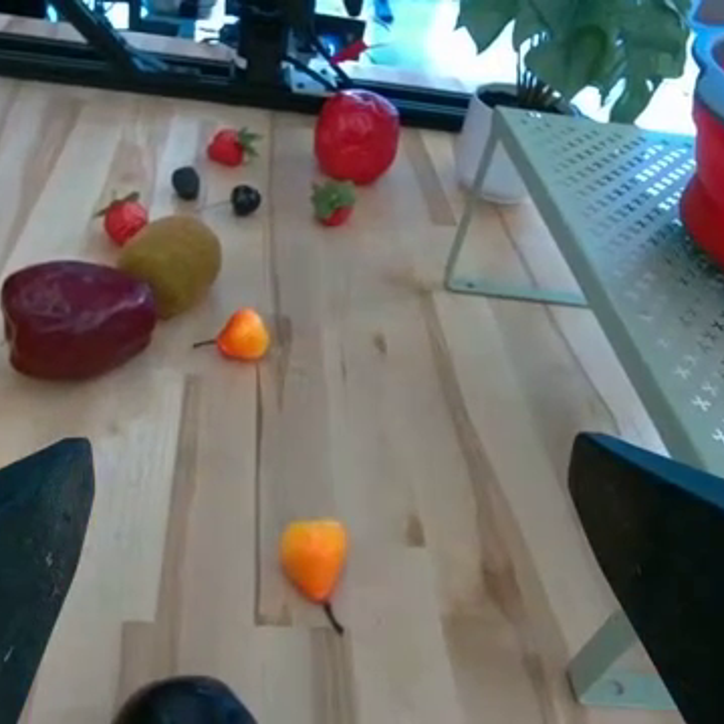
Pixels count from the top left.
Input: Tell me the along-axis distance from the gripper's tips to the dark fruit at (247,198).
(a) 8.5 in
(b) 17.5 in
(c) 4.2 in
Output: (b)
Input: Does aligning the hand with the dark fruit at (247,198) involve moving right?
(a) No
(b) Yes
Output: (a)
